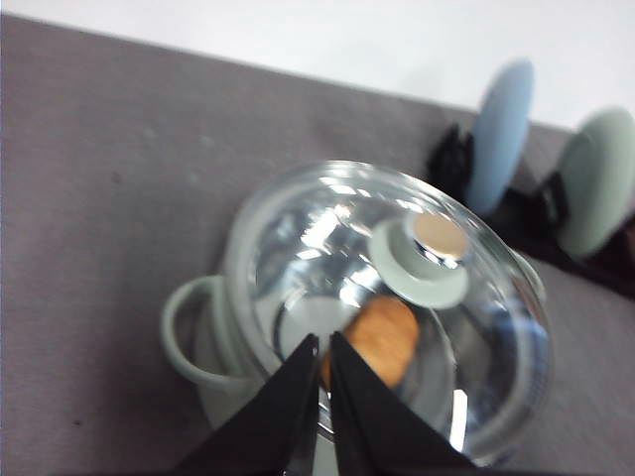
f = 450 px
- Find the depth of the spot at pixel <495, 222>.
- 61.0 cm
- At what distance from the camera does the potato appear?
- 32.5 cm
